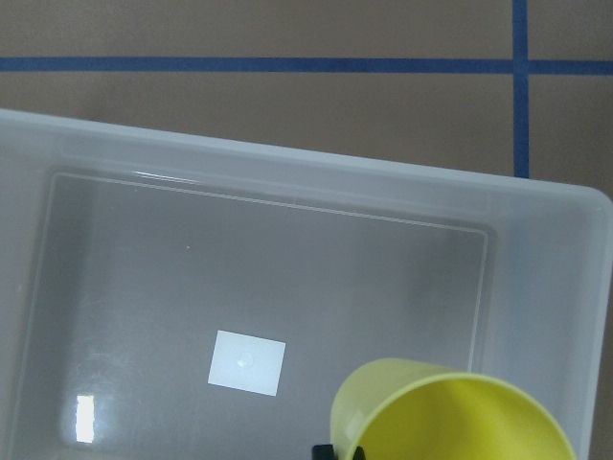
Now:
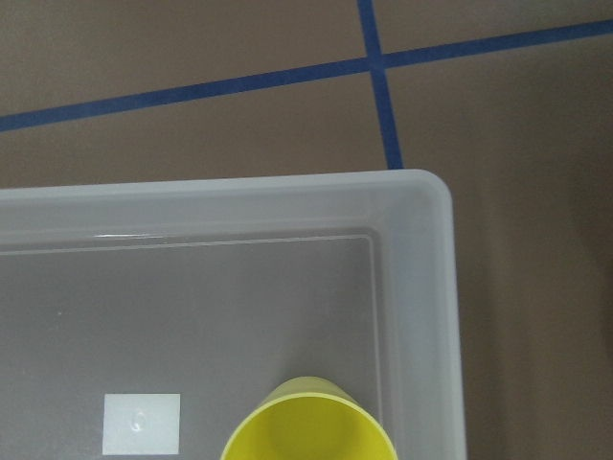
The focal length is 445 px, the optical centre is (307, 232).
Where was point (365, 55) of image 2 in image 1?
[511, 57]
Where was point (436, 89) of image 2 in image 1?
[574, 103]
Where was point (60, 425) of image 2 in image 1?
[174, 350]
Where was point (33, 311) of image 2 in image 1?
[164, 244]
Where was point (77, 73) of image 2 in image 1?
[235, 28]
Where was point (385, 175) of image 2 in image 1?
[558, 183]
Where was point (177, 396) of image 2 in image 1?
[283, 344]
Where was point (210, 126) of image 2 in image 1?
[352, 101]
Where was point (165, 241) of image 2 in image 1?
[294, 201]
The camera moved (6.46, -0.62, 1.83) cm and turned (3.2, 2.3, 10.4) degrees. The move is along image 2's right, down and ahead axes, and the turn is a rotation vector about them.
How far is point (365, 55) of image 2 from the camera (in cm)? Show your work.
Same point in image 1: (511, 57)
Lens distortion: small
Corrected for the turn = (511, 57) rotated by (-3.2, -2.3, -10.4) degrees = (455, 57)
Shift in x = 455 - 365 = 90 px
Pixels from centre = 455 - 307 = 148 px
Depth = (focal length * move right - pixels from centre * move ahead) / shift = (445 * 6.46 - 148 * 1.83) / 90 = (2874.7 - 270.84) / 90 = 2603.86 / 90 = 28.9 cm
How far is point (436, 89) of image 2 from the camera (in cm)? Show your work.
Same point in image 1: (574, 103)
Lens distortion: small
Corrected for the turn = (574, 103) rotated by (-3.2, -2.3, -10.4) degrees = (522, 89)
Shift in x = 522 - 436 = 86 px
Pixels from centre = 522 - 307 = 215 px
Depth = (focal length * move right - pixels from centre * move ahead) / shift = (445 * 6.46 - 215 * 1.83) / 86 = (2874.7 - 393.45) / 86 = 2481.25 / 86 = 28.9 cm
